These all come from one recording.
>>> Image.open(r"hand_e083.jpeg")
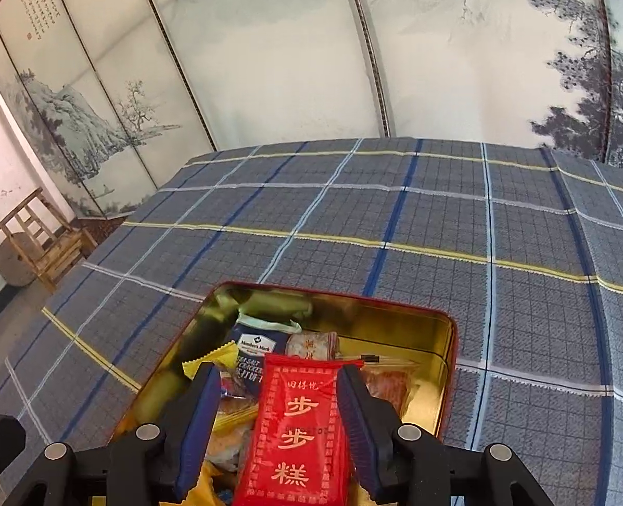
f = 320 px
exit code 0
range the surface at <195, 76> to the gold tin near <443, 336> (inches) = 33.5
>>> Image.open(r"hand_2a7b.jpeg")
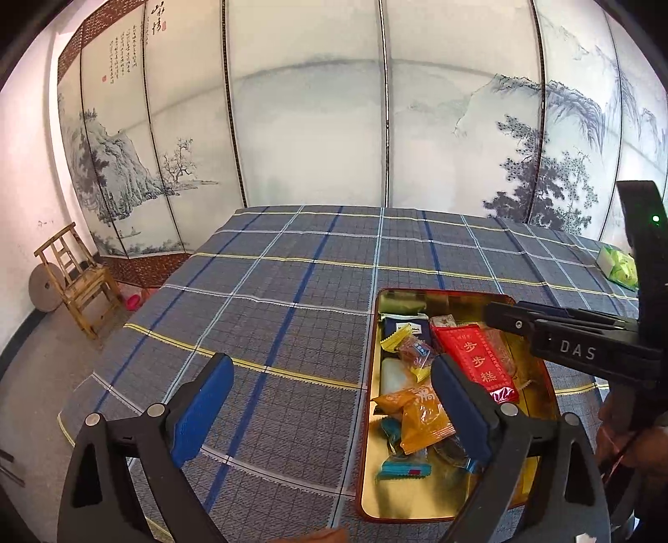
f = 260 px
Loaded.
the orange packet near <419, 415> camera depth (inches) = 6.5
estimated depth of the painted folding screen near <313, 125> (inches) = 26.2
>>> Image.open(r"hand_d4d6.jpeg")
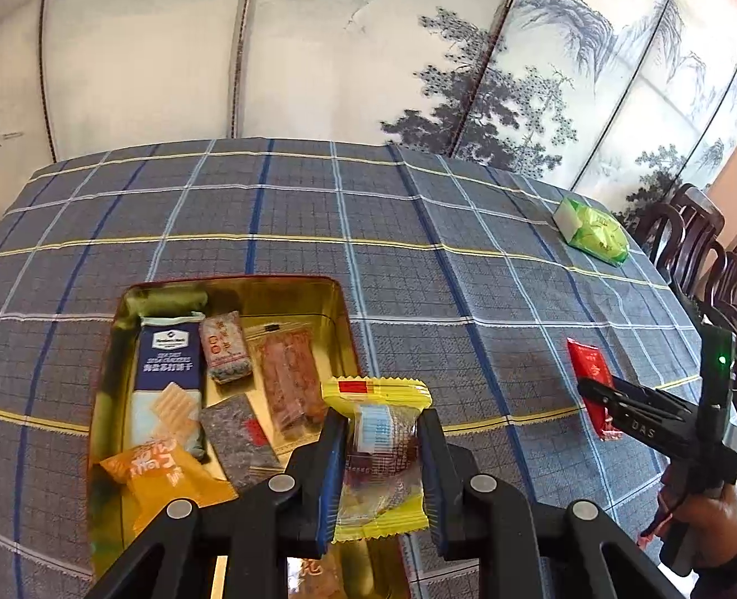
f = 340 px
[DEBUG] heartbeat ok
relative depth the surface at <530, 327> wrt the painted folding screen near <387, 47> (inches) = -8.0
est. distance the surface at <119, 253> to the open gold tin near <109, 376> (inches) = 7.3
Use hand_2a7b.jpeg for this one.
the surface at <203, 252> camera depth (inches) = 19.7
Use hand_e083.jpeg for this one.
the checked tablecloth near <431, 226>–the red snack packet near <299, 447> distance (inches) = 9.9
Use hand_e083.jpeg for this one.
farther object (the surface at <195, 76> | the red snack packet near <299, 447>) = surface at <195, 76>
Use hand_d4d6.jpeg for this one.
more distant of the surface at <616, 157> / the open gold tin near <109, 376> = surface at <616, 157>
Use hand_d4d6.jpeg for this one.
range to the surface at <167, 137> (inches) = 23.9
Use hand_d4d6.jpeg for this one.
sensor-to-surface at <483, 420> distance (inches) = 10.3
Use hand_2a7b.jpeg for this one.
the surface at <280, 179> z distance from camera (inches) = 31.3
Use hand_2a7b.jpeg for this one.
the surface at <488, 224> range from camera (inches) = 21.6
